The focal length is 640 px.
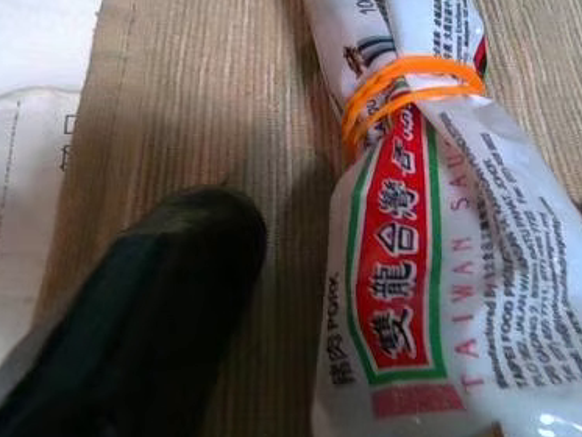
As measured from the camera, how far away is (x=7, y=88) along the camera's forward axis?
0.129 metres

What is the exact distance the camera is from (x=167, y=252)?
7.6 centimetres

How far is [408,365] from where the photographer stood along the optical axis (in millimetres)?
68

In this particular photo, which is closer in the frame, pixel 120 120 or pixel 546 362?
pixel 546 362

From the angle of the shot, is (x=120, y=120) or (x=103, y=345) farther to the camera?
(x=120, y=120)

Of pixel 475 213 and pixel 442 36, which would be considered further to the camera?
pixel 442 36

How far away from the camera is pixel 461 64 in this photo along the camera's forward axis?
9.7 cm

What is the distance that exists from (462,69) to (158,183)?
0.056m

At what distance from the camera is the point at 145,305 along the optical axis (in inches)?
2.74

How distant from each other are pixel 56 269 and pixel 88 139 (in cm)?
2.6

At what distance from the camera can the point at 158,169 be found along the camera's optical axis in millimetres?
116

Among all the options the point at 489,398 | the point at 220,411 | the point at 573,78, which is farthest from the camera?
the point at 573,78

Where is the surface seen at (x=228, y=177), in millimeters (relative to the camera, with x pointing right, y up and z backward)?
(-11, 7, -115)

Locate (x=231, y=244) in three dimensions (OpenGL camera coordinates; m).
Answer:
(-0.008, -0.004, -0.092)

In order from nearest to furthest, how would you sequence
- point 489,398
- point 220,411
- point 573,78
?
1. point 489,398
2. point 220,411
3. point 573,78

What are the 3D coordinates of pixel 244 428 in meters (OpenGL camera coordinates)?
(-0.006, -0.029, -0.092)

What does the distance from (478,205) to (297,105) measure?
2.12 inches

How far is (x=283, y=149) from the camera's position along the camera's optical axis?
0.117 meters

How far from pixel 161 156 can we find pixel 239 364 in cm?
4.1

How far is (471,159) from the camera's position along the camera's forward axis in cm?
8.2

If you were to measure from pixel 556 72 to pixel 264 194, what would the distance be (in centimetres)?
6.3

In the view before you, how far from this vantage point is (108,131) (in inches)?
4.77

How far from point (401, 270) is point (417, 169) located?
0.050 feet
